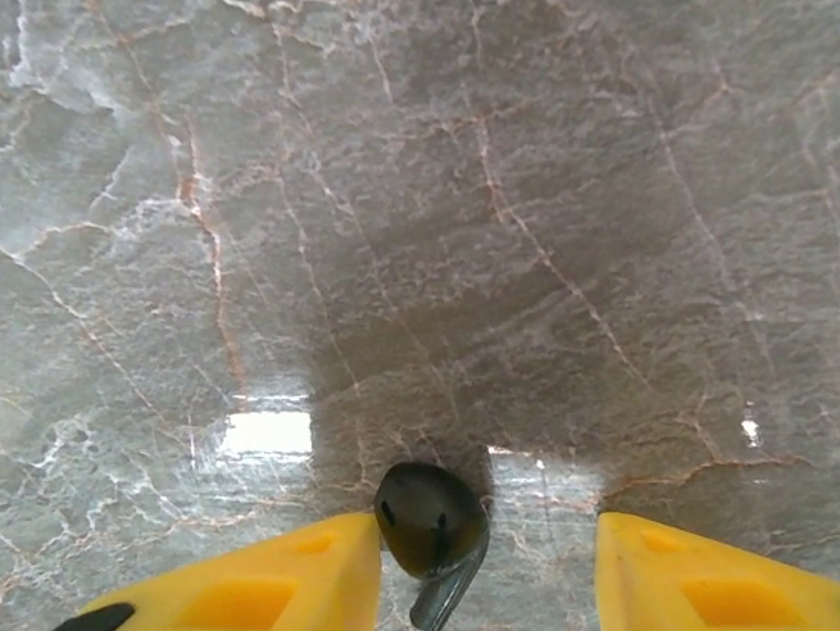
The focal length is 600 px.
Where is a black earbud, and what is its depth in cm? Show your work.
Position in the image: (432, 518)
Edge pixels: (394, 556), (487, 523)
Size in the image = sqrt((487 - 394)^2 + (556 - 523)^2) = 99 px
Actual size: about 1.5 cm
Depth = focal length * actual size / size in the image = 600 * 1.5 / 99 = 9.1 cm
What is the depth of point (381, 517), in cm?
8.9
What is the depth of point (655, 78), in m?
0.067
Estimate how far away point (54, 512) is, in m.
0.101
